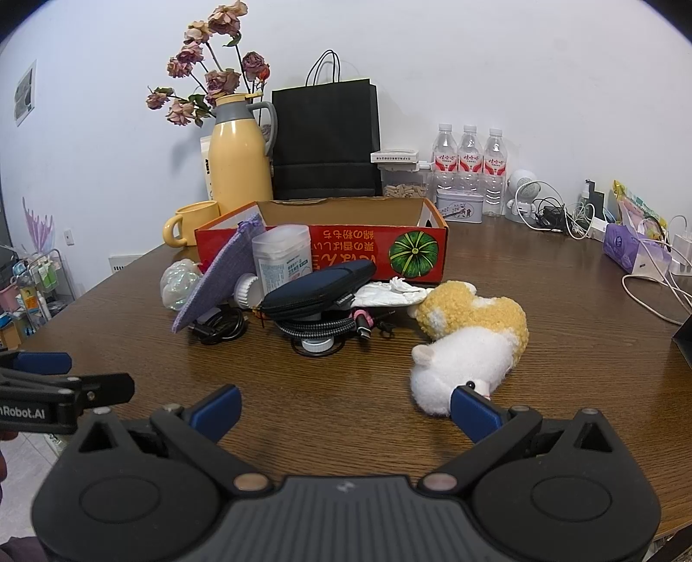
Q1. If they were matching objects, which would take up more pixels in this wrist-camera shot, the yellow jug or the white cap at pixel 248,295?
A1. The white cap

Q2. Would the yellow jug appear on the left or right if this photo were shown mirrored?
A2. Right

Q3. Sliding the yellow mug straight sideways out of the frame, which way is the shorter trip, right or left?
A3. Left

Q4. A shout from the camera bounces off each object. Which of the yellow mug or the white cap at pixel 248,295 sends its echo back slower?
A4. The yellow mug

